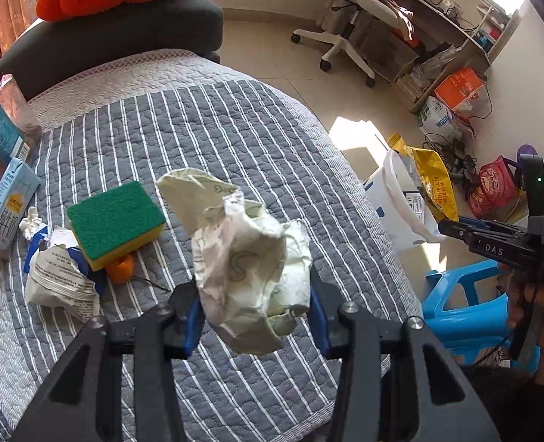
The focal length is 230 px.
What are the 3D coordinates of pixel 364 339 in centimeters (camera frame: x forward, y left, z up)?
(6.3, -3.0, -3.8)

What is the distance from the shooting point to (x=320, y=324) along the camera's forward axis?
7.8 centimetres

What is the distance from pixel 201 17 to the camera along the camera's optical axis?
0.29m

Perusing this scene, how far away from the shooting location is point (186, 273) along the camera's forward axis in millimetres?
212

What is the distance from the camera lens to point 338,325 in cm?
7.5

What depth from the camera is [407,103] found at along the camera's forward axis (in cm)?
111.7

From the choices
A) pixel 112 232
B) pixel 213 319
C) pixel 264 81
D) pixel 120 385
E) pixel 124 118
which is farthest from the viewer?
pixel 264 81

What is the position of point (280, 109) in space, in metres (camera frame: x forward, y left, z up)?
(0.334, -0.015, 0.176)

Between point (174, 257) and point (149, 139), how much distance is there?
157mm

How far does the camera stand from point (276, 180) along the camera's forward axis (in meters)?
0.28

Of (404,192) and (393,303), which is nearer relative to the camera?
(393,303)

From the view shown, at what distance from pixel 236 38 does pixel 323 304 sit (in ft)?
4.57

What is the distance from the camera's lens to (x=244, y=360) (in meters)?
0.20

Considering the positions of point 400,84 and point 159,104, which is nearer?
point 159,104

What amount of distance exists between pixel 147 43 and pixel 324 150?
1.268 feet

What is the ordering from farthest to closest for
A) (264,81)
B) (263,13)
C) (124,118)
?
(263,13)
(264,81)
(124,118)

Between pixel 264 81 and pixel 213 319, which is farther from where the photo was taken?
pixel 264 81

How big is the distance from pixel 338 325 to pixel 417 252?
81.2cm

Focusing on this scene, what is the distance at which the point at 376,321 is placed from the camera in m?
0.07

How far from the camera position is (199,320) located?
84 mm

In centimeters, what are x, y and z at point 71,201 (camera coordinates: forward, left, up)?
(19.3, 23.2, 2.0)

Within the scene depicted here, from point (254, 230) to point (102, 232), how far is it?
156mm
